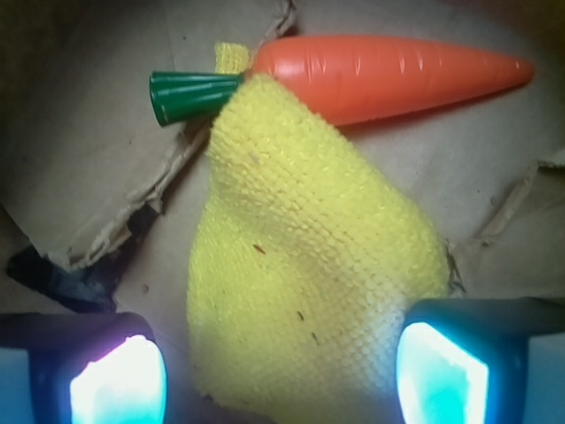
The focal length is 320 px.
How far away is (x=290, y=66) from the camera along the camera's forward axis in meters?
0.098

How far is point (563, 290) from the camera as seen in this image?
0.102m

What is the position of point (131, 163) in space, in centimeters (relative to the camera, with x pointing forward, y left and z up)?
(12.2, 6.0, 1.9)

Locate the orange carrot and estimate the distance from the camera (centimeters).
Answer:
(393, 75), 10.3 centimeters

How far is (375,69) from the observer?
0.335 ft

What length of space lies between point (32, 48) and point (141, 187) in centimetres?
8.9

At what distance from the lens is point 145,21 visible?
0.428ft

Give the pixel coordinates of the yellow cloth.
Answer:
[307,303]

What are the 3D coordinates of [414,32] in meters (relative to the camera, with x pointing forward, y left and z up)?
(0.122, -0.051, 0.070)

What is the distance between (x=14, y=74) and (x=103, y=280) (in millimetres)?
102

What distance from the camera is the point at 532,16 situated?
111mm

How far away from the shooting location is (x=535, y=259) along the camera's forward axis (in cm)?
10.5

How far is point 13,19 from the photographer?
0.114 metres

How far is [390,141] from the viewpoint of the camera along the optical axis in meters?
0.119

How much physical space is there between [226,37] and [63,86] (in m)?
0.077

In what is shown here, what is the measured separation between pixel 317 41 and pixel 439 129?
5.5 centimetres
